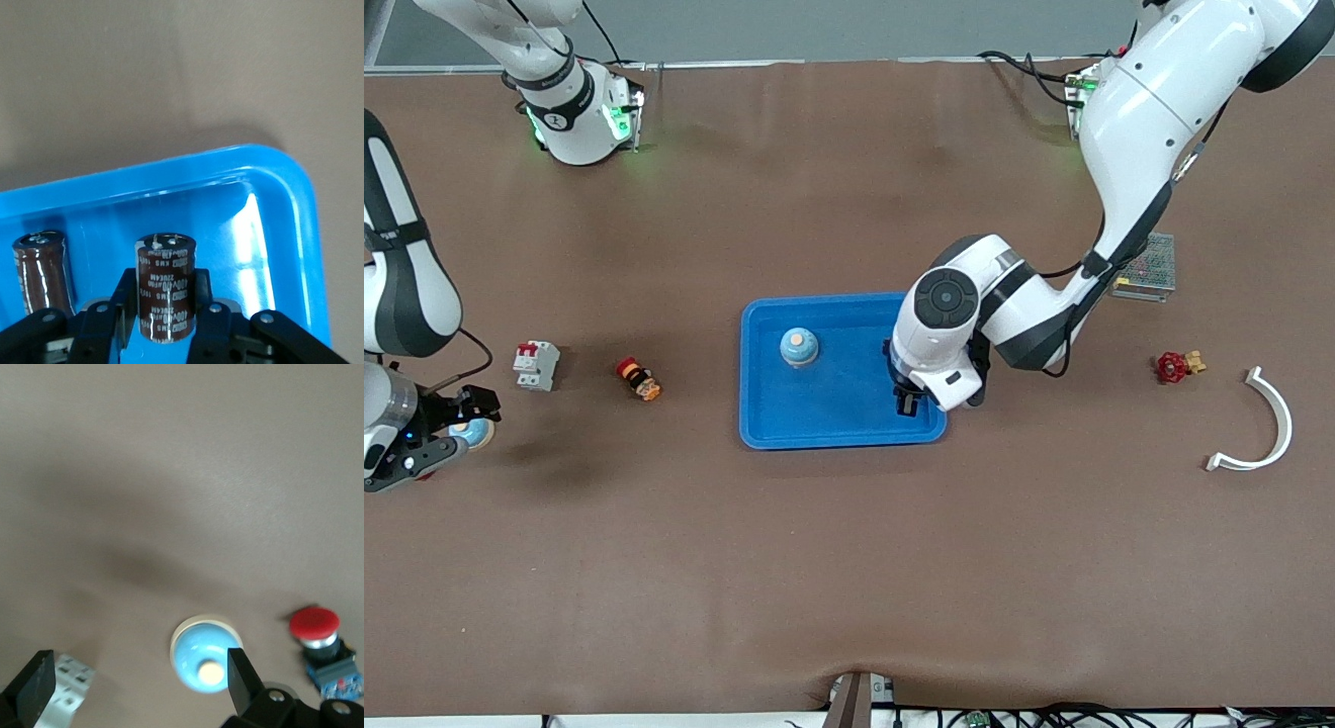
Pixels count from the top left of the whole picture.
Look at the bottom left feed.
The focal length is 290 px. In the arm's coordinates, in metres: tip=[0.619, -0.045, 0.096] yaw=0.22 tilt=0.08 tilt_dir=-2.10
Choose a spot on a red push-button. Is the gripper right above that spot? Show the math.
Red push-button: pixel (322, 649)
Going straight down, the gripper lands at: (153, 594)
Offset right in the picture ≈ 0.137 m
Offset up in the picture ≈ -0.034 m
Picture right, in the arm's axes = (cos(yaw), sin(yaw)) = (cos(0.22), sin(0.22)) = (0.976, 0.218)
Picture up, in the arm's axes = (-sin(yaw), cos(yaw)) = (-0.218, 0.976)
Move = offset right × picture right + offset up × picture up = 0.137 × (0.976, 0.218) + (-0.034) × (-0.218, 0.976) = (0.141, -0.003) m
New position = tip + move = (0.619, -0.045) + (0.141, -0.003) = (0.760, -0.048) m
Length of the move = √(0.141² + (-0.003)²) = 0.141 m
Lined up (within 0.02 m)? 0.141 ≥ 0.02, so no
